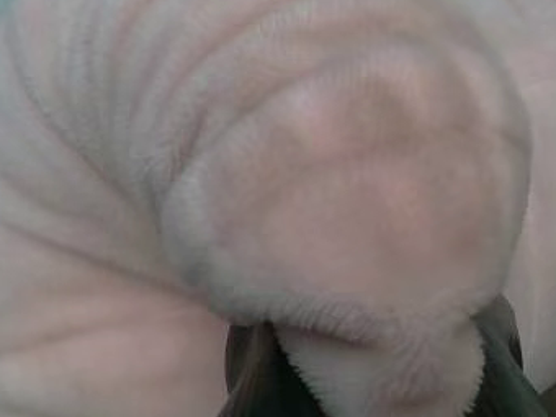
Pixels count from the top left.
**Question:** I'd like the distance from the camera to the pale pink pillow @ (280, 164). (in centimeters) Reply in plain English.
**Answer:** Close to 6.2cm.

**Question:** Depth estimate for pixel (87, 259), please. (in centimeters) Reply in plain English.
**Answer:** Pixel (87, 259) sits about 12.4cm away.

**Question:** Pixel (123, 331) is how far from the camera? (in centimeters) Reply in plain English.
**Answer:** About 12.3cm from the camera.

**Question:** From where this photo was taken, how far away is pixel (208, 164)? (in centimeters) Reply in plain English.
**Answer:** Estimated at 6.6cm.

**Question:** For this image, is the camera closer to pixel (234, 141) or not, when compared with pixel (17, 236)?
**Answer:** yes

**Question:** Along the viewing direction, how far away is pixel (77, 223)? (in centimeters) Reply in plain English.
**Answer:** It's about 12.2cm away.

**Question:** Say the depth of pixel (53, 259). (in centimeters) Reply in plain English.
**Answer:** Roughly 12.6cm.

